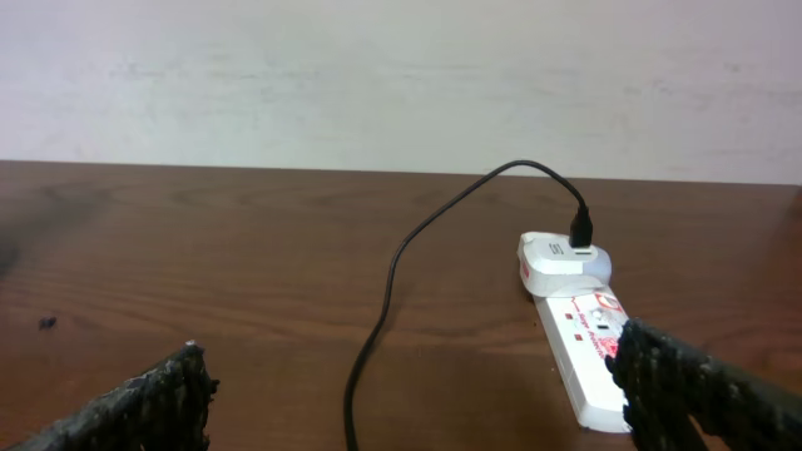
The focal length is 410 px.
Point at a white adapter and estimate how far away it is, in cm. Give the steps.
Location: (567, 273)
Edge pixels: (549, 340), (627, 317)
Apparent size = sqrt((627 - 549)**2 + (340 - 317)**2) = 81 px
Real size ~ 6.3 cm
Depth = focal length * real size / apparent size = 410 * 6.3 / 81 = 31.9 cm
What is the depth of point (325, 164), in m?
0.625
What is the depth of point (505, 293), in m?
0.374
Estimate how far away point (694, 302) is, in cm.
36.4
